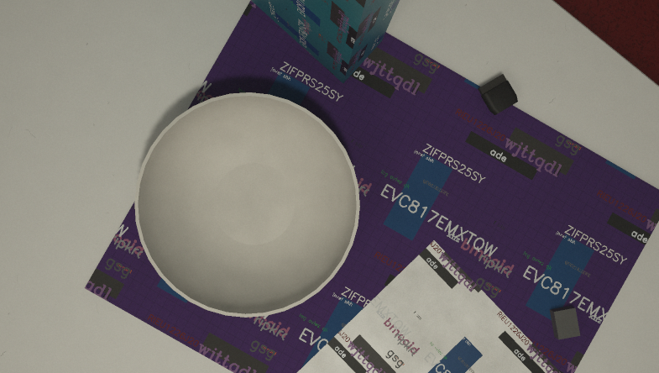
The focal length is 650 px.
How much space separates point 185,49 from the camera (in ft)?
2.11

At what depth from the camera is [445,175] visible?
64.4cm

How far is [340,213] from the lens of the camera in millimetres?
608

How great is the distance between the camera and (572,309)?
2.078 ft

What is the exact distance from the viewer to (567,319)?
24.93 inches

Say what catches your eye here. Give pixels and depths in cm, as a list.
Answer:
- block [565,323]: 63.3 cm
- bowl [247,204]: 63.5 cm
- plug [498,94]: 63.6 cm

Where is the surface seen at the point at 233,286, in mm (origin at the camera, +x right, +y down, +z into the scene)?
(-90, 94, 610)

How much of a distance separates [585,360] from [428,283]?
175 millimetres

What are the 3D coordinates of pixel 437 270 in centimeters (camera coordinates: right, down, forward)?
(10.6, 8.2, 64.2)

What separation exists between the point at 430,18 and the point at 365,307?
29.3cm

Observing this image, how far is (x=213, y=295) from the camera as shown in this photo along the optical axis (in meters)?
0.59

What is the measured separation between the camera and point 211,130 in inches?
24.11

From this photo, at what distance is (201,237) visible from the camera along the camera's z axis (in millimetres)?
627

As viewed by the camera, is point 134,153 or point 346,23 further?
point 134,153

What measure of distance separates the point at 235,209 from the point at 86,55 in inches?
8.30

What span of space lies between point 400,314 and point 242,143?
22.7 cm

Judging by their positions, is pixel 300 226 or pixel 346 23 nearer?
pixel 346 23
